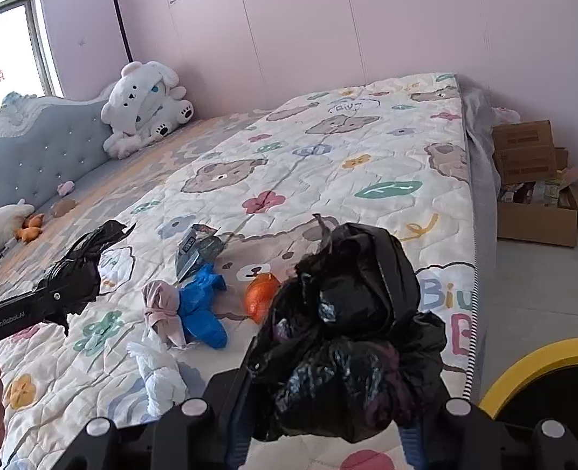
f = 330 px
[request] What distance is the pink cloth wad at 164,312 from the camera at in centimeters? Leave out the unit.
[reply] 34.1
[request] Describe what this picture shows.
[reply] A bed with a colourful patterned quilt has several crumpled bundles lying on it, with a large plush bear behind and cardboard boxes off to the right.
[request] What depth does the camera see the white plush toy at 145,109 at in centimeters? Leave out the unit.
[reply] 195.6
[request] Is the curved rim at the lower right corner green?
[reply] No, the curved rim at the lower right is yellow.
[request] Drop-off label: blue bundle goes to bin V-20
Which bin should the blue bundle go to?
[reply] Bin V-20
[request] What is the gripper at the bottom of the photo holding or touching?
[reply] A crumpled black plastic bag
